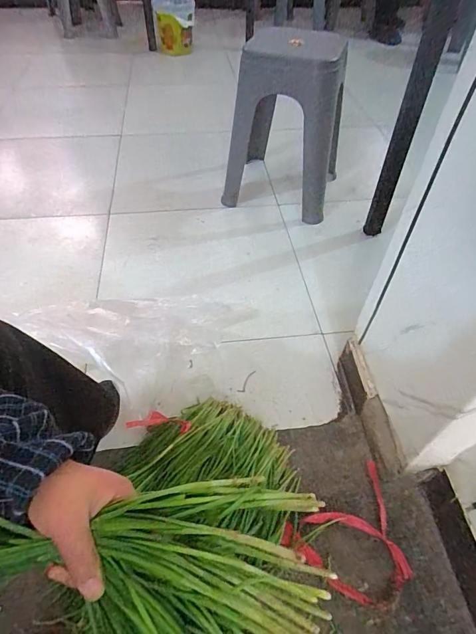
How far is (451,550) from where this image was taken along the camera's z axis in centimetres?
69.0

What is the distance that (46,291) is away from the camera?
1187mm

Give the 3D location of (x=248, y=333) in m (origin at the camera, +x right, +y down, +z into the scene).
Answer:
(0.028, 0.044, 0.992)

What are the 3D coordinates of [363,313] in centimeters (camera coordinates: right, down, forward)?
(27.9, -0.8, 85.2)

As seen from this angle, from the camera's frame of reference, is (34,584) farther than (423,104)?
No

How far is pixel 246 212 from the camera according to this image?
4.438 feet

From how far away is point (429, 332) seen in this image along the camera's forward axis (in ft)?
1.93

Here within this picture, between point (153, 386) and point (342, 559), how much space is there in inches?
19.11

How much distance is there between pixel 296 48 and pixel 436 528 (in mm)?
1334

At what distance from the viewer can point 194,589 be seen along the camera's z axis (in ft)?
0.81

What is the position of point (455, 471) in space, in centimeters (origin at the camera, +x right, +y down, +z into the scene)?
(37.7, 26.7, 66.3)

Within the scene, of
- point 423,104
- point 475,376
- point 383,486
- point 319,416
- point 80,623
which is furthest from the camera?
point 423,104

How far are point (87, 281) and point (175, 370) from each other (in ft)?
1.79

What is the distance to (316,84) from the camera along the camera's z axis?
3.823ft

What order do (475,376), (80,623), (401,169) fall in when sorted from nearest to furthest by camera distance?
1. (475,376)
2. (80,623)
3. (401,169)

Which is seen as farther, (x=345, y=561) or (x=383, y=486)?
(x=383, y=486)

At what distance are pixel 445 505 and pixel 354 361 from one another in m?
0.31

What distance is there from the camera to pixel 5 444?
28.5 cm

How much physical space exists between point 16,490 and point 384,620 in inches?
25.35

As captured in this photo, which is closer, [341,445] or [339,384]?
[341,445]

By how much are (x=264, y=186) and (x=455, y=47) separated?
0.77 metres

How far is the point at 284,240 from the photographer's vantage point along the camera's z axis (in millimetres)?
1248

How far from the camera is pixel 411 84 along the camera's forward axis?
100.0 centimetres
